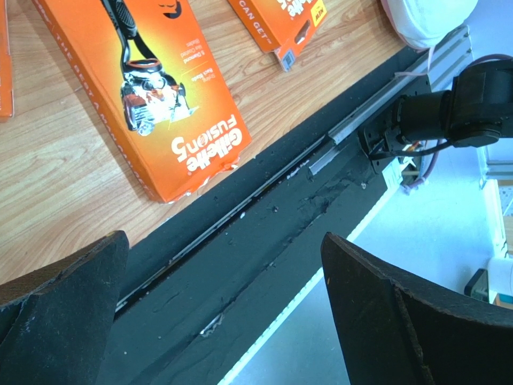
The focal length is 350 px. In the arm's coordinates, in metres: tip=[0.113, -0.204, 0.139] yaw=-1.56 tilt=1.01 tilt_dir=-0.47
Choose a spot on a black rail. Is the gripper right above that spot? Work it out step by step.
Black rail: at (264, 208)
Spot straight below the gripper: (117, 216)
Offset right in the image ≈ 0.148 m
Offset up in the image ≈ 0.000 m
Image right, in the arm's axes = (cos(yaw), sin(yaw)) = (cos(-1.56), sin(-1.56)) = (0.011, -1.000)
Image up, in the arm's axes = (-sin(yaw), cos(yaw)) = (1.000, 0.011)
Move = offset right × image right + offset up × image up = 0.148 × (0.011, -1.000) + 0.000 × (1.000, 0.011) = (0.002, -0.148) m
Target = tip + move = (0.113, -0.204) + (0.002, -0.148) = (0.115, -0.352) m
Length of the move = √(0.002² + (-0.148)²) = 0.148 m
Lined up (within 0.02 m)? 0.148 ≥ 0.02, so no
